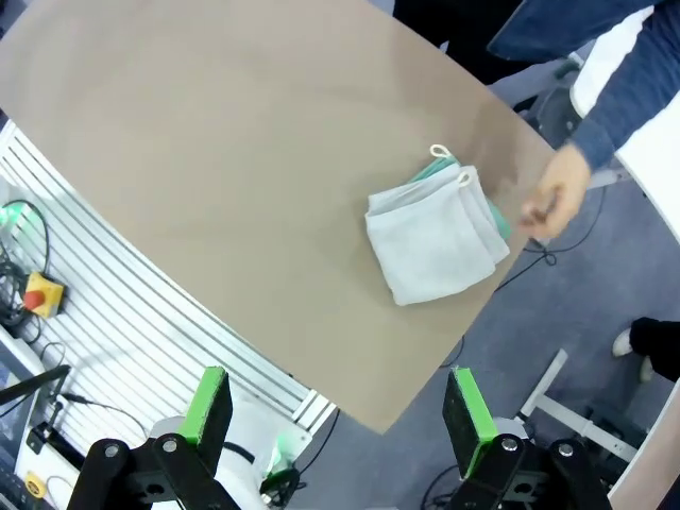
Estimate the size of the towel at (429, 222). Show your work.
True size ~ 18.0 cm
Opposite edges: (412, 180), (457, 291)
Size in the image = sqrt((457 - 412)**2 + (291 - 180)**2) = 120 px
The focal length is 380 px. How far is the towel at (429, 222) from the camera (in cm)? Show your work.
Distance = focal length * true size / size in the image = 380 * 18.0 / 120 = 57.0 cm
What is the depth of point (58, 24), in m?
0.539
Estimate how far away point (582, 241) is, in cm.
159.7
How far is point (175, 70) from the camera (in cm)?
56.6
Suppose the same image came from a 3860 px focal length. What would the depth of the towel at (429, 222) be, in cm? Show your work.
Distance = focal length * true size / size in the image = 3860 * 18.0 / 120 = 579.0 cm
